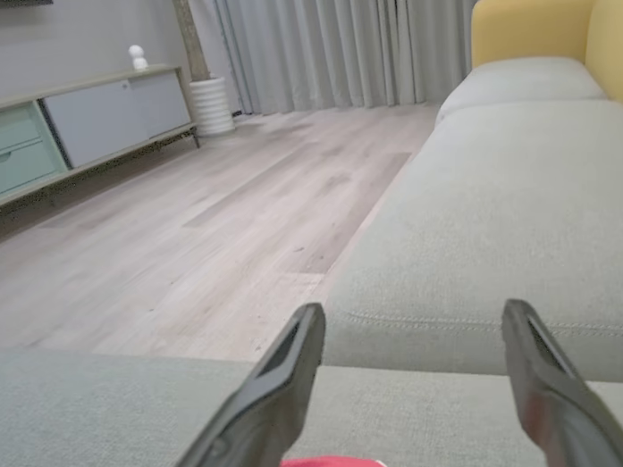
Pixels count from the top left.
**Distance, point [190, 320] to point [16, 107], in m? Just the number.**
1.46

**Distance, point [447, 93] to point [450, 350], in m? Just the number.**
3.28

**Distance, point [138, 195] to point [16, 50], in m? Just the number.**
0.93

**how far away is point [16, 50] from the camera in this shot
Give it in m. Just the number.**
2.49

